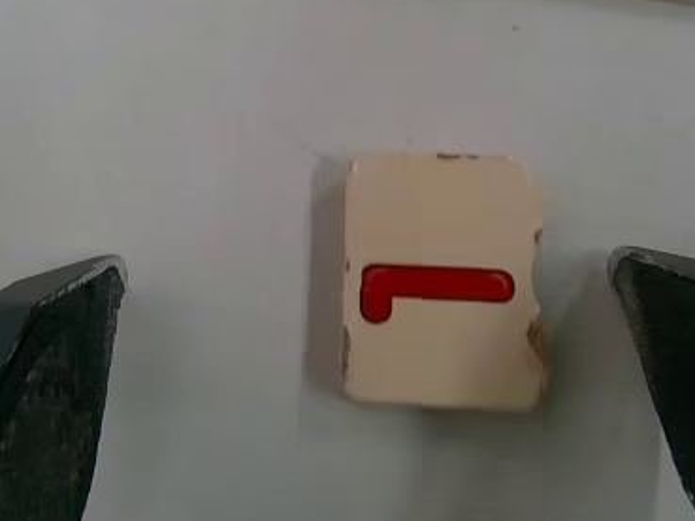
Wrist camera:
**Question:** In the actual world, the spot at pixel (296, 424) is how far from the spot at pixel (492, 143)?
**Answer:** about 50 mm

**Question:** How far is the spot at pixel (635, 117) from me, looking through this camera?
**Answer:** about 113 mm

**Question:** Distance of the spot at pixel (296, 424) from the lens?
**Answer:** about 99 mm

